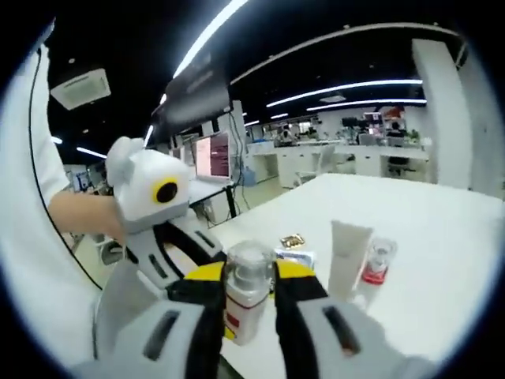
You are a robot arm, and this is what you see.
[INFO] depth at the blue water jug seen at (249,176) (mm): 3738
